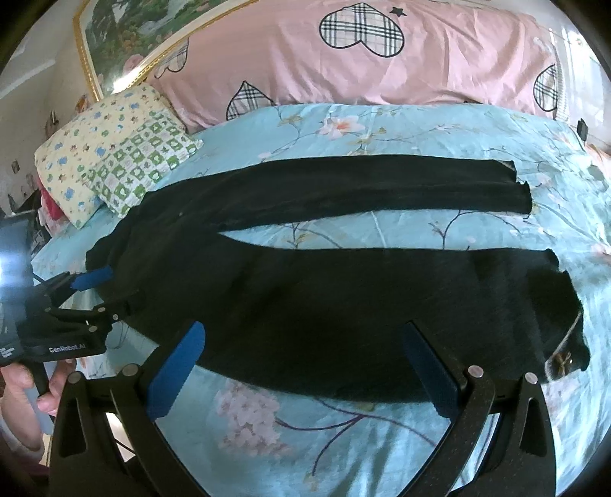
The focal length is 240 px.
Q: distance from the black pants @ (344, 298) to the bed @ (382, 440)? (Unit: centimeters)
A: 9.5 cm
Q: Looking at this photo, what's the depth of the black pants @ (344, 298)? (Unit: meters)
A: 0.156 m
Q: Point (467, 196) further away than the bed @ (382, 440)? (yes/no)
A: Yes
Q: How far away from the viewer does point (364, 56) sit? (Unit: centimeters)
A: 40.9 cm
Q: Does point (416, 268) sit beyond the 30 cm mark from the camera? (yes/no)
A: No
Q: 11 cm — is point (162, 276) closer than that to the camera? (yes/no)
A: No
